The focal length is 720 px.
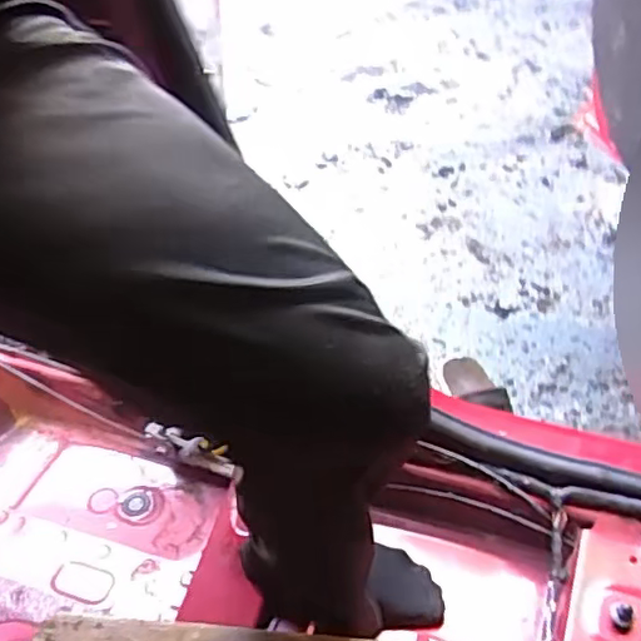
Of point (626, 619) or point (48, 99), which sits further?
point (626, 619)

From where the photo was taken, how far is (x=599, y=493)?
0.750 metres

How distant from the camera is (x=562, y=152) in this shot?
1.852 metres

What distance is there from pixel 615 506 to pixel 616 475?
38 millimetres

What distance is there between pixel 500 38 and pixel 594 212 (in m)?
0.974

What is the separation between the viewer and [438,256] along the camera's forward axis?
1.609 meters

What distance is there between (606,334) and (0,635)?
3.629 ft

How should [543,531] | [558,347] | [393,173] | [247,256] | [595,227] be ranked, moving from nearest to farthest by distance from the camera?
[247,256], [543,531], [558,347], [595,227], [393,173]

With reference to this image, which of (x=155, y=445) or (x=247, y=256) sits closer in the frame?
(x=247, y=256)

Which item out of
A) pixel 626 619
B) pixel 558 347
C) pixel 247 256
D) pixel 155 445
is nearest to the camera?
pixel 247 256

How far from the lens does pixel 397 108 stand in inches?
83.06

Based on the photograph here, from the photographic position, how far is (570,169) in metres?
1.788

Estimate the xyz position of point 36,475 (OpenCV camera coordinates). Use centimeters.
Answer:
(-38.3, 21.2, 97.6)

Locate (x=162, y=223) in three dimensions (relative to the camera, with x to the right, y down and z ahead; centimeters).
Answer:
(-8.3, -5.0, 38.9)

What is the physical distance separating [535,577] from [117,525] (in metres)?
0.514

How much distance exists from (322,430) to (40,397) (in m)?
0.750

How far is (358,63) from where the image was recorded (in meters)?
2.326

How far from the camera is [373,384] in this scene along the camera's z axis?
37.6 centimetres

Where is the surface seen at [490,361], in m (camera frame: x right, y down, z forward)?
(0.331, 0.081, 1.376)

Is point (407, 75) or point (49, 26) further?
point (407, 75)

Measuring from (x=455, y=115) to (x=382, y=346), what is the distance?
70.86 inches

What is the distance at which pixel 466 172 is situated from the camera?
6.053ft

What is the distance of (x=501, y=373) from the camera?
4.408 feet
